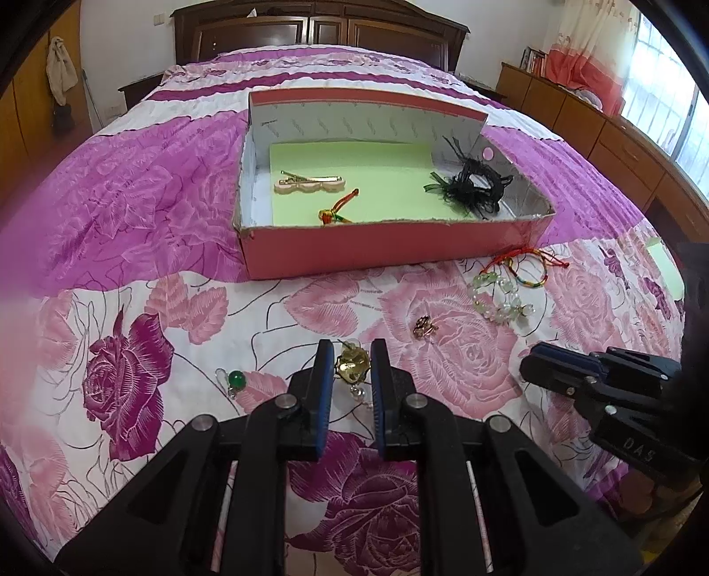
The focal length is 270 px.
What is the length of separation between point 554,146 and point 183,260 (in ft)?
3.168

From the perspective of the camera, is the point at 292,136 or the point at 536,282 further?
the point at 292,136

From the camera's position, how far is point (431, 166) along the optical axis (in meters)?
0.301

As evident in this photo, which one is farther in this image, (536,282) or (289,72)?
(289,72)

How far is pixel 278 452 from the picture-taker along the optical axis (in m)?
0.061

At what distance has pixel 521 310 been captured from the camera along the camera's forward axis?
0.188 meters

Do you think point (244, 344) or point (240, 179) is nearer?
point (244, 344)

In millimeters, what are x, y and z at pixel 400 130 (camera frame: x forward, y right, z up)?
(270, 57, 173)

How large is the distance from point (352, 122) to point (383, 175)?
6.7 cm

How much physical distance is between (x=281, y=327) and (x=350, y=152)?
20.9 cm

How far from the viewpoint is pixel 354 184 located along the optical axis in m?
0.255

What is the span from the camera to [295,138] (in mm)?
254

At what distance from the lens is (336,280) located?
18.5 centimetres

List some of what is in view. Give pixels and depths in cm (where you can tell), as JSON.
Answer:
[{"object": "floral bed", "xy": [132, 186], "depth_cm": 21.0}, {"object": "pink box", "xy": [380, 247], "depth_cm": 17.5}, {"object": "beaded bracelet", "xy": [498, 297]}, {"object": "gold earring", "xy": [352, 365], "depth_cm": 12.3}]

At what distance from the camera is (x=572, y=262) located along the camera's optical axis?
0.765ft

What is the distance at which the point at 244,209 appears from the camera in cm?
17.6

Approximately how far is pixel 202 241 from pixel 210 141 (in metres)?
0.176

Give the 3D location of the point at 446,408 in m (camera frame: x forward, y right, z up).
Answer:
(0.073, 0.029, -0.038)
